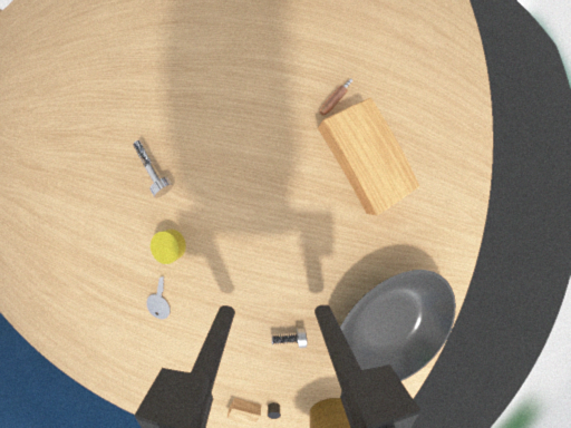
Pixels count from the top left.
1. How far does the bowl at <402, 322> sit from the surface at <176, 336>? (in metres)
roughly 0.225 meters
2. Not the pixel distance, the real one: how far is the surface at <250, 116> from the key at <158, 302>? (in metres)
roughly 0.187 meters
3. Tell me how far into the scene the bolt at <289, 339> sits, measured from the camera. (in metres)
roughly 0.180 meters
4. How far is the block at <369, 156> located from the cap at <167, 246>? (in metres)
roughly 0.172 meters
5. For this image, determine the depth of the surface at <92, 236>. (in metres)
roughly 0.177 meters
